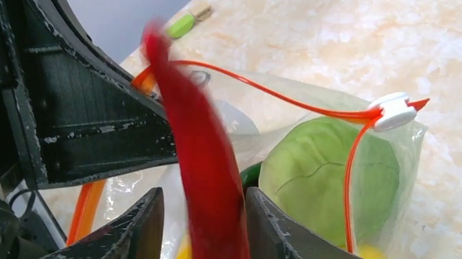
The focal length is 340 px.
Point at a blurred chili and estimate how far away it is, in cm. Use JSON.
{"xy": [195, 138], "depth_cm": 12.8}
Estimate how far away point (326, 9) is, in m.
0.511
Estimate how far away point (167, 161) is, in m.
0.177
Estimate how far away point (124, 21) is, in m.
0.659
